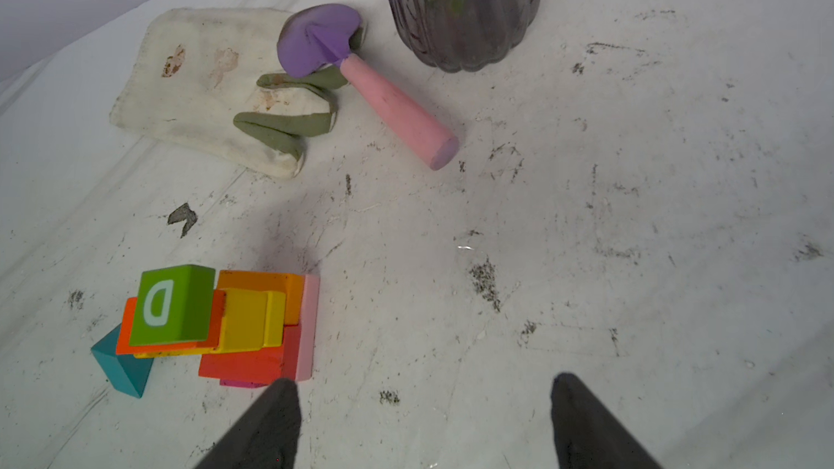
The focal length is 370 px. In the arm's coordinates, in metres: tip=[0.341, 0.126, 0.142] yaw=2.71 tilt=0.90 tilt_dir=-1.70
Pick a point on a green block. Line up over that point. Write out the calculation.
Green block: pixel (174, 299)
Where the gripper would land: (495, 363)
Gap right in the image: about -0.119 m
Gap up in the image: about 0.028 m
Image right, in the arm's axes = (cos(yaw), sin(yaw)) = (cos(2.71), sin(2.71)) = (-0.908, 0.418)
Image up, in the arm's axes = (-sin(yaw), cos(yaw)) = (-0.418, -0.908)
Move = gap right * image right + gap up * image up = -0.119 * (-0.908, 0.418) + 0.028 * (-0.418, -0.908) = (0.096, -0.075) m
New position = tip + move = (0.341, 0.126) + (0.096, -0.075) = (0.437, 0.051) m
Distance to move = sqrt(0.096^2 + (-0.075)^2) = 0.122 m
Lined up before moving (within 0.02 m)? 0.122 >= 0.02, so no
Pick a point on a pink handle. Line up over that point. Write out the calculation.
Pink handle: pixel (424, 134)
Where the gripper would land: (495, 363)
Gap right in the image: about -0.030 m
Gap up in the image: about 0.125 m
Image right, in the arm's axes = (cos(yaw), sin(yaw)) = (cos(2.71), sin(2.71)) = (-0.908, 0.418)
Image up, in the arm's axes = (-sin(yaw), cos(yaw)) = (-0.418, -0.908)
Move = gap right * image right + gap up * image up = -0.030 * (-0.908, 0.418) + 0.125 * (-0.418, -0.908) = (-0.025, -0.126) m
New position = tip + move = (0.341, 0.126) + (-0.025, -0.126) = (0.316, 0.000) m
Distance to move = sqrt((-0.025)^2 + (-0.126)^2) = 0.128 m
Lined up before moving (within 0.02 m)? 0.128 >= 0.02, so no
